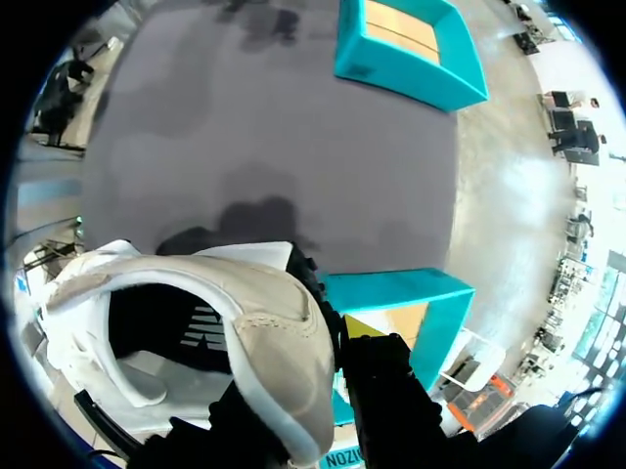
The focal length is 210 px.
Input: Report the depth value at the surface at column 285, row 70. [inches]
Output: Depth: 11.5 inches.
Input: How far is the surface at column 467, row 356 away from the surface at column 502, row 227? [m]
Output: Roughly 1.908 metres in a straight line.
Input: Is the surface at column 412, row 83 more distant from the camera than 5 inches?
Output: yes
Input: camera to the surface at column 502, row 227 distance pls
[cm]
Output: About 166.2 centimetres from the camera.
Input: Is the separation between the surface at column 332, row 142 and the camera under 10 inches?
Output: no
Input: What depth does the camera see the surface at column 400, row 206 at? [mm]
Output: The surface at column 400, row 206 sits about 411 millimetres away.
